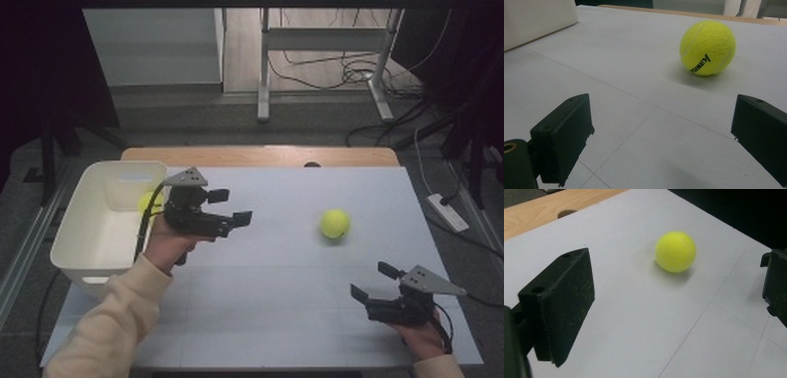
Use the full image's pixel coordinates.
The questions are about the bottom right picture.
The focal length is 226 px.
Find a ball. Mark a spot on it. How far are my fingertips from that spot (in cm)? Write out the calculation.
Where the fingertips would meet: at (674, 271), depth ≈ 10.8 cm
Ball: at (676, 251), depth ≈ 34.1 cm
Forward = object depth - fingertip depth = 34.1 - 10.8 = 23.3 cm
Right of the fingertips ≈ 1.4 cm
Down from the fingertips ≈ -4.0 cm
Straight-line distance = sqrt(forward^2 + right^2 + down^2) = sqrt(23.3^2 + 1.4^2 + (-4.0)^2) = 23.7 cm
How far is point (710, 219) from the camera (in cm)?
54.6
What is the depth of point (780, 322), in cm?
37.3
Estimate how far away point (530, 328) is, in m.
0.071
